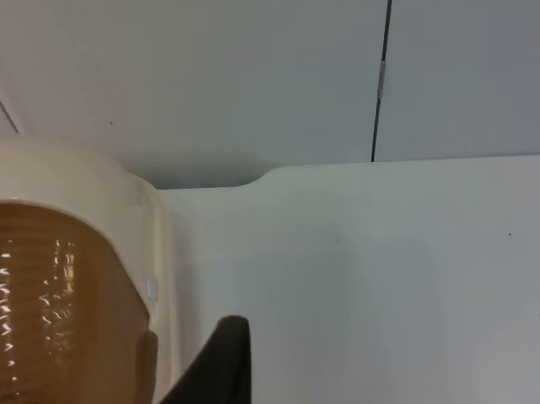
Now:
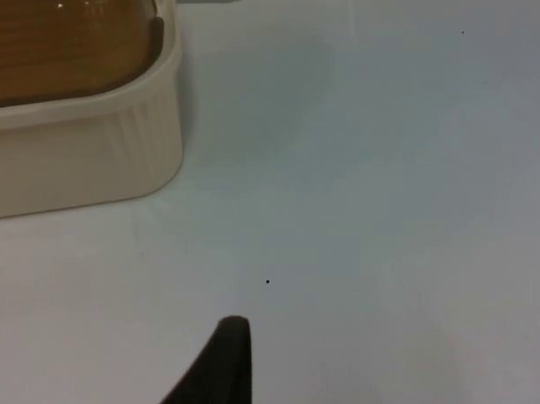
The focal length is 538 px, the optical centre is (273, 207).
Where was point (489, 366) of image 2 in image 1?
out of view
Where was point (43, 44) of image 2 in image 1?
out of view
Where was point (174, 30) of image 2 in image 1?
[168, 350]
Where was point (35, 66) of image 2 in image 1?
out of view
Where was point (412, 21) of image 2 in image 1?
[448, 217]
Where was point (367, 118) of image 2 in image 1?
[403, 372]
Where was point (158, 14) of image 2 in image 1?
[149, 327]
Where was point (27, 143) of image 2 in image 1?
out of view
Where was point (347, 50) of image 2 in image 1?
[374, 262]
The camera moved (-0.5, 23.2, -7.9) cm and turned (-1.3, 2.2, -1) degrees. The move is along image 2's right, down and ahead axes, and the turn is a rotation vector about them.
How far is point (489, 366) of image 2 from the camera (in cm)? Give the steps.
Same point in image 1: out of view, so can't triangulate
Depth by eye ≈ 39.9 cm
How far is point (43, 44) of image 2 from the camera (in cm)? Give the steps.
Same point in image 1: out of view, so can't triangulate
Depth by eye ≈ 37.7 cm
